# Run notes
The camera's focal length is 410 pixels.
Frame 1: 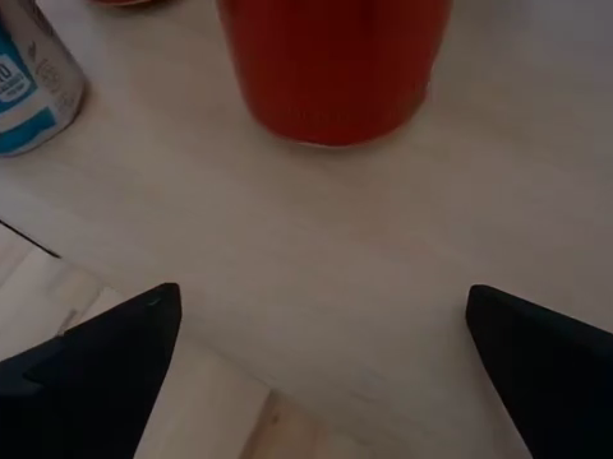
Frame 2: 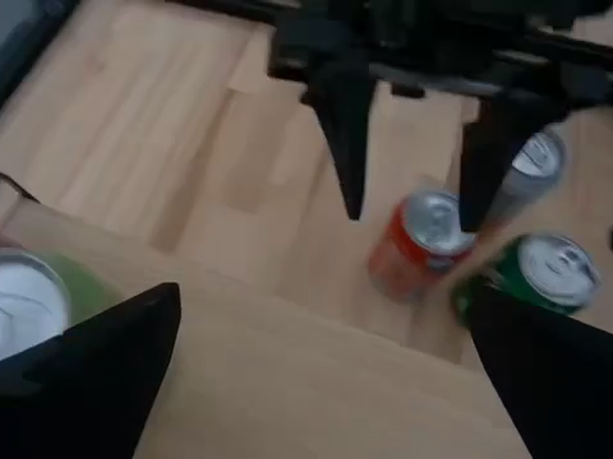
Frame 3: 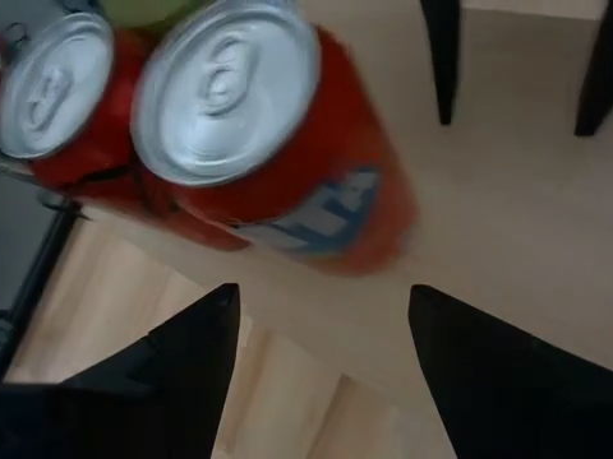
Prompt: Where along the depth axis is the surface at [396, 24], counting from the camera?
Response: 229 mm.

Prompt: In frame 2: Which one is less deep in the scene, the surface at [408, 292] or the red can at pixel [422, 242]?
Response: The red can at pixel [422, 242].

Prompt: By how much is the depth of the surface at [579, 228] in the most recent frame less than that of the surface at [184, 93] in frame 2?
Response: 316 mm.

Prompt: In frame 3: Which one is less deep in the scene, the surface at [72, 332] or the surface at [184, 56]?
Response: The surface at [184, 56].

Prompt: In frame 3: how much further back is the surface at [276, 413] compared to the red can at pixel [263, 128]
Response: 249 mm.

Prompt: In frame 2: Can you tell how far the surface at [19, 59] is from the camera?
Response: 480 mm.

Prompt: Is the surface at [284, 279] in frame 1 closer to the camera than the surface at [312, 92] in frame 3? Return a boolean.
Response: False

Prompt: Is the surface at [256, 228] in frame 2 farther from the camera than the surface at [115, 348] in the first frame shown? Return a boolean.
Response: True

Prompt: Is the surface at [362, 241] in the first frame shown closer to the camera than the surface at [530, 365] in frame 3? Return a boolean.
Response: False

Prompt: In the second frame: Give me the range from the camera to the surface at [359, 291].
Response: 403 mm.

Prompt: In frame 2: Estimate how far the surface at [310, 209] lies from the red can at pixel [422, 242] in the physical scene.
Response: 159 mm.

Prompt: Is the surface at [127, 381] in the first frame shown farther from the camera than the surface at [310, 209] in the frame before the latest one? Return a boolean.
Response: False

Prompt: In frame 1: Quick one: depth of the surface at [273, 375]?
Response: 108 mm.

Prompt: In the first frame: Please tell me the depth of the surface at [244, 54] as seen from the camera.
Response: 115 mm.

